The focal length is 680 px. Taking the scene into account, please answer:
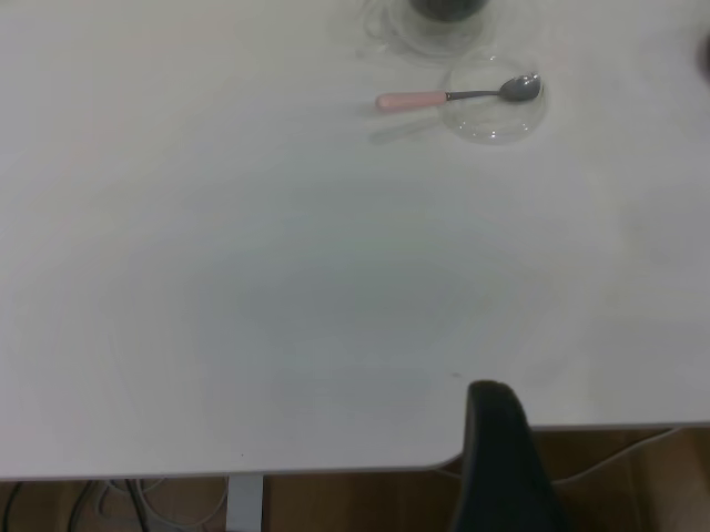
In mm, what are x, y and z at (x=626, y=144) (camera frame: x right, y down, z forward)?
(210, -103, 545)

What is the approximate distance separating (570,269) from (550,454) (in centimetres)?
85.2

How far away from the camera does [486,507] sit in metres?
0.084

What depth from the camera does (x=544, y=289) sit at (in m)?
0.498

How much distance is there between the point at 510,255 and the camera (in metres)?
0.510

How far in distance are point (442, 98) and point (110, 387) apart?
1.126 feet

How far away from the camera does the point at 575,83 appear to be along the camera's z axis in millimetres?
571

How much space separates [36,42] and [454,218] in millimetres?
404

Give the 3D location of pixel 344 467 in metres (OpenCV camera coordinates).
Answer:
(-0.012, 0.129, 0.453)

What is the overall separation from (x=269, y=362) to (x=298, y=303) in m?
0.049

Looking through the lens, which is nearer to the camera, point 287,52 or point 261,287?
point 261,287

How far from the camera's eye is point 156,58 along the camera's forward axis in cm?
59.7

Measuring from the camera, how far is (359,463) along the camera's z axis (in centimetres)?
45.4

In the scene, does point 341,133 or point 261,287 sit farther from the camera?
point 341,133

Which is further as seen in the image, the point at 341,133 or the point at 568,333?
the point at 341,133

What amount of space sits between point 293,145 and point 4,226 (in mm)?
233

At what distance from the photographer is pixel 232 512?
1207mm

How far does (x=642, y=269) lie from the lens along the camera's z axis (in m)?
0.502

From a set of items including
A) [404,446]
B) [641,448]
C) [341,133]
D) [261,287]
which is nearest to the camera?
[404,446]

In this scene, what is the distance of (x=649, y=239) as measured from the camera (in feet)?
1.676

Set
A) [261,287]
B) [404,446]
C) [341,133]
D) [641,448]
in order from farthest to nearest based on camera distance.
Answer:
[641,448] > [341,133] > [261,287] > [404,446]

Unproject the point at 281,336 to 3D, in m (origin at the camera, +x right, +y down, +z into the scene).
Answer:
(-0.059, 0.045, 0.491)

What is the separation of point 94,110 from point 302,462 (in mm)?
345
